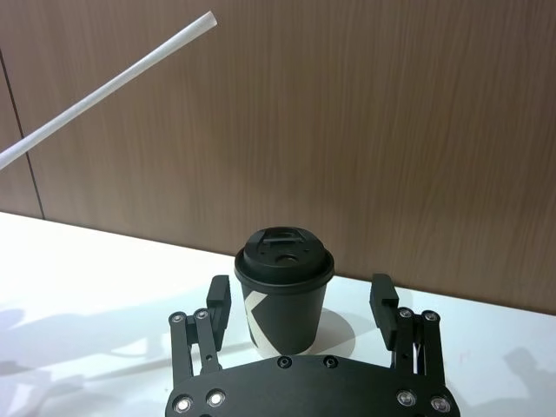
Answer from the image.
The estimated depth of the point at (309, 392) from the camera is 110mm.
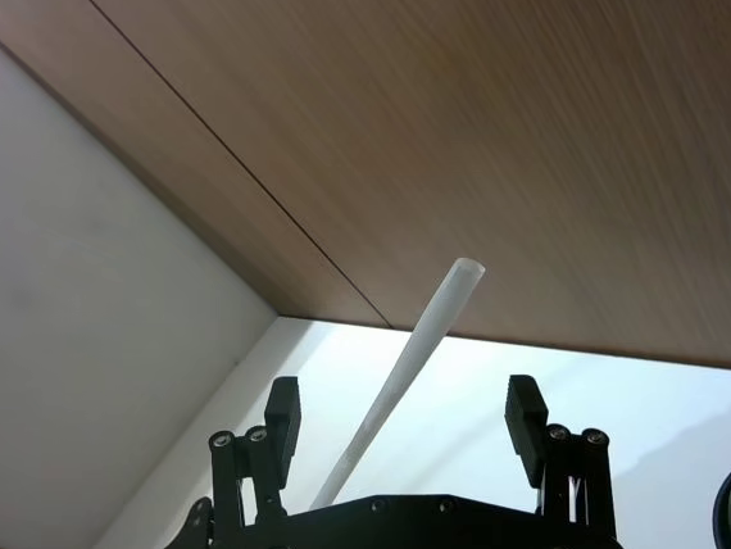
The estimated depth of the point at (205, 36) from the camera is 423mm.
